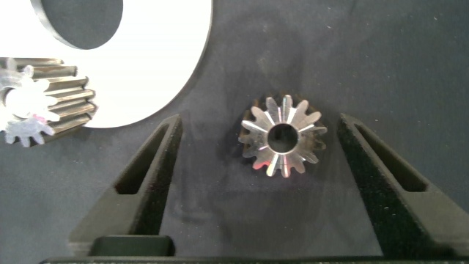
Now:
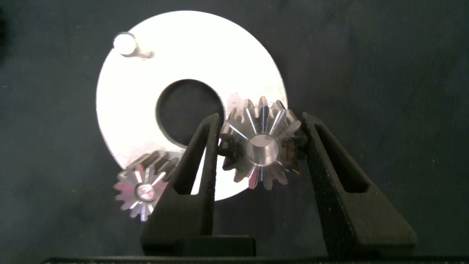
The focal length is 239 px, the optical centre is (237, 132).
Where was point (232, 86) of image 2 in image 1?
out of view
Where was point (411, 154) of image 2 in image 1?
[401, 13]
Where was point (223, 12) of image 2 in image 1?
out of view
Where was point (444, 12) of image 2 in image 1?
out of view
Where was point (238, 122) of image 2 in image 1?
moved
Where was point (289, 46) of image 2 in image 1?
out of view
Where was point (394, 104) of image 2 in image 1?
out of view
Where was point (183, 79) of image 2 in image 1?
out of view
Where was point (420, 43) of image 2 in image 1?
out of view
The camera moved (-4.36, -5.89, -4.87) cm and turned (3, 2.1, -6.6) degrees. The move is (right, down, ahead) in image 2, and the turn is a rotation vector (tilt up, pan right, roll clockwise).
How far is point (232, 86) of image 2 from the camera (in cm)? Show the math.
Same point in image 1: out of view, so can't triangulate
Estimated depth ≈ 16.1 cm
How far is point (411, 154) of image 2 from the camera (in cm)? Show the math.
Same point in image 1: (401, 13)
Lens distortion: small
Corrected for the turn = (401, 13) rotated by (-3, -2.1, 6.6) degrees = (396, 49)
Shift in y = 49 - 154 = -105 px
Pixels from centre = 49 - 132 = -83 px
Depth = (focal length × move down - pixels from centre × move ahead) / shift = (239 × (-5.89) - (-83) × (-4.87)) / (-105) = (-1407.71 - 404.21) / (-105) = -1811.92 / (-105) = 17.3 cm
